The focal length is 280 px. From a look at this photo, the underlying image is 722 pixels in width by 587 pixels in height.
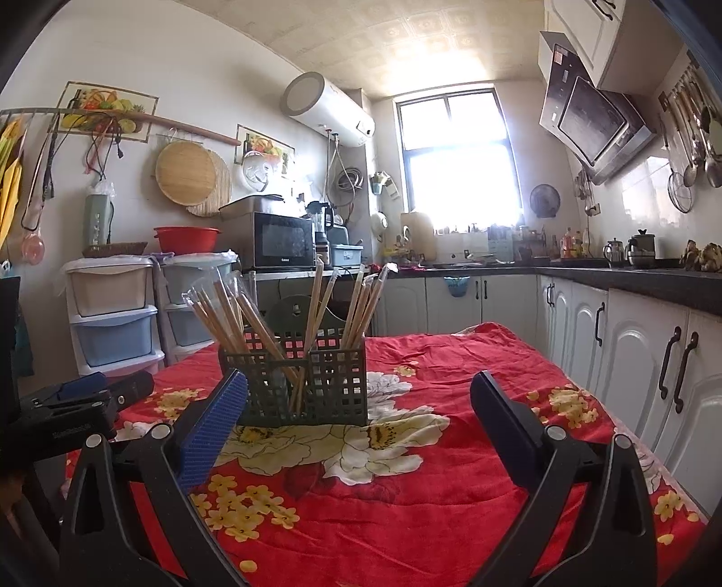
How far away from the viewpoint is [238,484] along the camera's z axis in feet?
0.647

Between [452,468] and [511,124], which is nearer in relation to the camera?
[452,468]

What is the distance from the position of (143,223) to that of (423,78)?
9.015 ft

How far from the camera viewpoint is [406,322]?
6.841ft

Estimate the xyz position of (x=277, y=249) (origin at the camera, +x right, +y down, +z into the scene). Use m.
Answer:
(-0.386, -0.224, 1.266)

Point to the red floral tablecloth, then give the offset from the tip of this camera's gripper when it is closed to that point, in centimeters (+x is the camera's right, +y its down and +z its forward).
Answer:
[451, 452], offset (9.4, 12.0, 10.9)

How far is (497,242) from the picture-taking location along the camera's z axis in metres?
2.153

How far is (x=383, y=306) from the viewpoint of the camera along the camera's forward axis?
215.2 centimetres

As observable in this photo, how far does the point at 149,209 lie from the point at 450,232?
7.615 feet

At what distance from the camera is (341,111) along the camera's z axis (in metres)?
1.798

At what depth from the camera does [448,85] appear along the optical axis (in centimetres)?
218.0

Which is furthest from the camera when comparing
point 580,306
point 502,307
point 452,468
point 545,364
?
point 502,307

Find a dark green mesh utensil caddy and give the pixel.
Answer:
(307, 384)

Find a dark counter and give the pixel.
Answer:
[639,280]

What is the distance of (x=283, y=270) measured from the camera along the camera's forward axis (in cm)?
129.8

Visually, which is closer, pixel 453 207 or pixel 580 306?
pixel 580 306

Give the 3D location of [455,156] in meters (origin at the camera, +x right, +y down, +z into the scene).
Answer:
(0.951, -1.391, 2.362)

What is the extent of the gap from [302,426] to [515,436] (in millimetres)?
279

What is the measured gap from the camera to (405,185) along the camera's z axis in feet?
8.395

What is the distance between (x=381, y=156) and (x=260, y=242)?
197.4 centimetres
